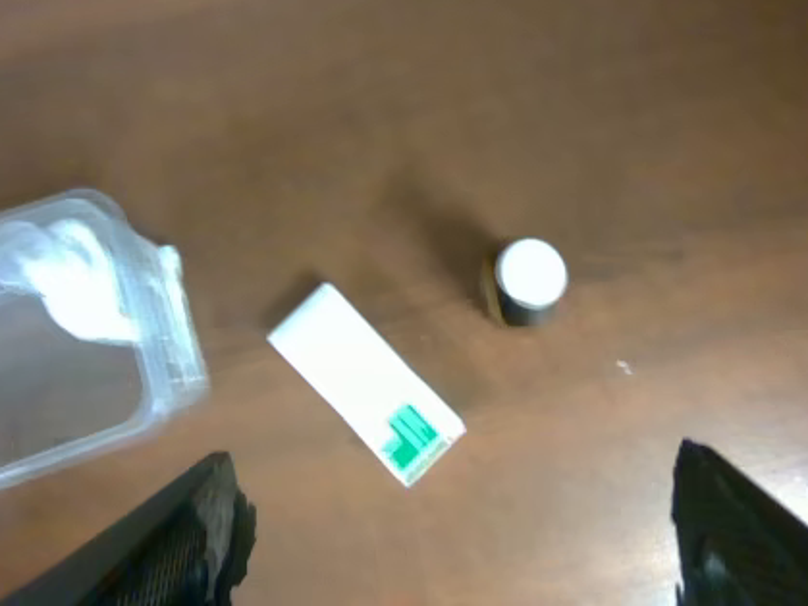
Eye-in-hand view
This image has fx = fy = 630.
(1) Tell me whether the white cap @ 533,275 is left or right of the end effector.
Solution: Confirmed: right.
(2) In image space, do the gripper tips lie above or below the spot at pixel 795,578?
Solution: The gripper tips appear above the spot at pixel 795,578 in the picture.
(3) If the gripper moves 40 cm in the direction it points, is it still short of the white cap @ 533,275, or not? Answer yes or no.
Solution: no
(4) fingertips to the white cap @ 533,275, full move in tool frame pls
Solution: Move 5.0 cm right, 6.8 cm down and 21.1 cm forward.
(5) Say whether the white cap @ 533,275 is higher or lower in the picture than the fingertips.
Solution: The white cap @ 533,275 is higher in the picture.
